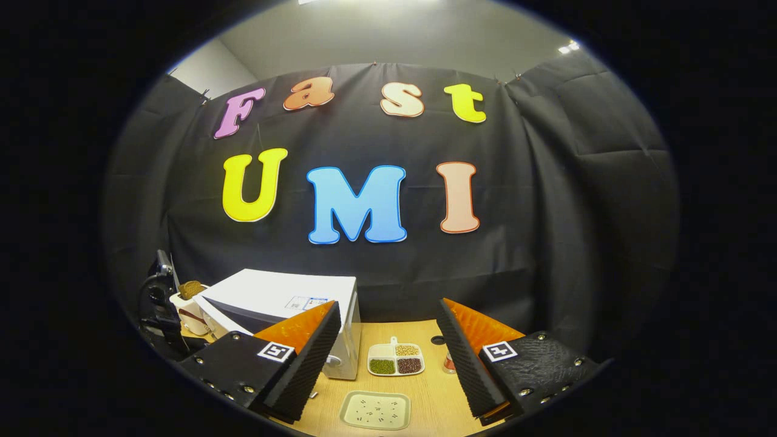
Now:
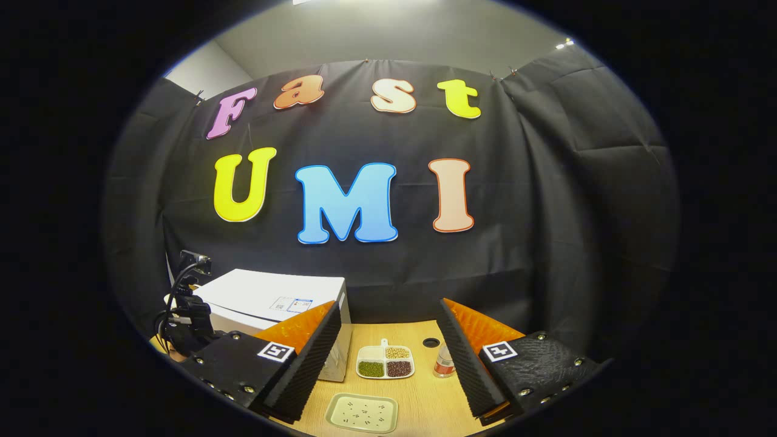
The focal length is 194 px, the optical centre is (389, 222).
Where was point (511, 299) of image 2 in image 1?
[514, 298]
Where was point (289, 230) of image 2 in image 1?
[300, 231]
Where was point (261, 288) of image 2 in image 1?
[274, 287]
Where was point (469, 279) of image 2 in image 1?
[474, 278]
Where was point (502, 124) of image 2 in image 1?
[506, 128]
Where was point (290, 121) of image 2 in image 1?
[300, 123]
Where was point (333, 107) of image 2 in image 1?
[343, 109]
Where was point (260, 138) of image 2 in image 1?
[270, 139]
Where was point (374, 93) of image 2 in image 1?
[383, 97]
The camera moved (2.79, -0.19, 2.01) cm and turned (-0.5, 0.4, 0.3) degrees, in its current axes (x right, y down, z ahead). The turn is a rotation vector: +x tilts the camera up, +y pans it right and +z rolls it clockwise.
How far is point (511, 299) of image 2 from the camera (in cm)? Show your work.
Match in image 1: (514, 298)
Lens distortion: too large to triangulate
Depth ≈ 63.7 cm
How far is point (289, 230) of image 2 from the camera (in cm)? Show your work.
Match in image 1: (300, 231)
Lens distortion: too large to triangulate
Depth ≈ 58.4 cm
